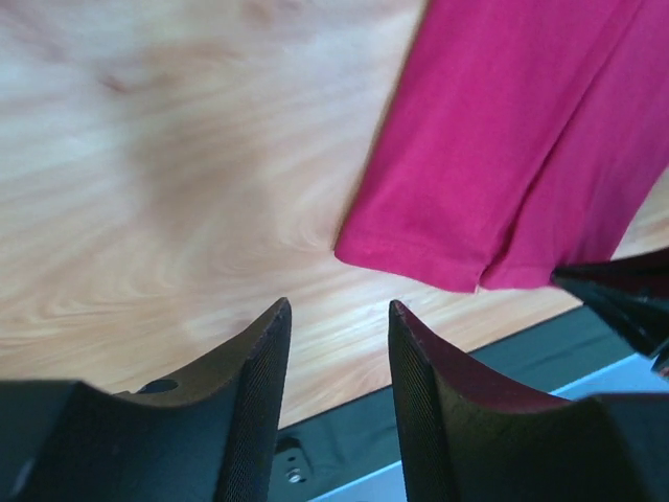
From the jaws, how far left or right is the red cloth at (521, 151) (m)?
0.103 right
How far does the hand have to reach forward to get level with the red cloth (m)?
0.115
